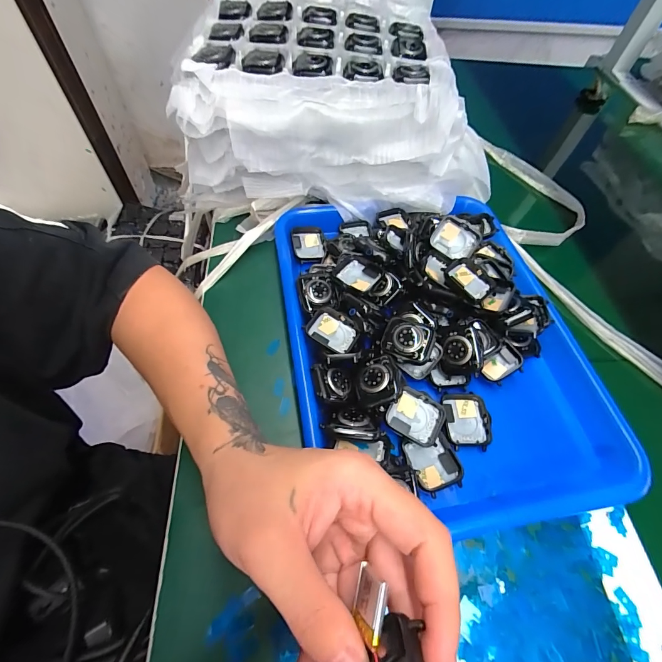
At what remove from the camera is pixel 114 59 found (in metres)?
1.248

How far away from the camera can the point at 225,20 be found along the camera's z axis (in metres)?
0.376

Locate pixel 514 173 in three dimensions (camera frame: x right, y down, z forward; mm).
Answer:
(260, -223, 494)

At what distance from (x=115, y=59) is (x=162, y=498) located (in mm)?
1563

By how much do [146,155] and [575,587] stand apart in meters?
1.766

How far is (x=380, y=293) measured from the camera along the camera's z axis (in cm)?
34.1

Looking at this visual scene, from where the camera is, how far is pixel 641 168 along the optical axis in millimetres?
625

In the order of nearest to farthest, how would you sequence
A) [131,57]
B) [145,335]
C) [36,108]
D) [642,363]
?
[145,335] → [642,363] → [36,108] → [131,57]

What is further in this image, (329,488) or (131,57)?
(131,57)

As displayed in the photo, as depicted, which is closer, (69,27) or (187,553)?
(187,553)

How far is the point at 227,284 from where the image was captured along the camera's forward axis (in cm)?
36.9

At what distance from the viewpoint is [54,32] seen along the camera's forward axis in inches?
34.92

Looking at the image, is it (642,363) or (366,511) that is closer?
(366,511)

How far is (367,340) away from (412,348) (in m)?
0.047

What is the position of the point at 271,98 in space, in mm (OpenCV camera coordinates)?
(-56, -217, 325)

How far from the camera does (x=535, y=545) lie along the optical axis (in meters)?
0.251

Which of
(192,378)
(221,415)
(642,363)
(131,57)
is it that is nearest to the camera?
(221,415)

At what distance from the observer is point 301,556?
0.465ft

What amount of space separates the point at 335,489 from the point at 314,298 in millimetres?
195

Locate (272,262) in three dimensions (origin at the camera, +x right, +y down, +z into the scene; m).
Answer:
(-0.066, -0.076, 0.390)

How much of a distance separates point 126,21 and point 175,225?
0.743m

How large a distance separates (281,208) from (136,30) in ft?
4.378

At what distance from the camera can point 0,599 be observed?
0.787 feet
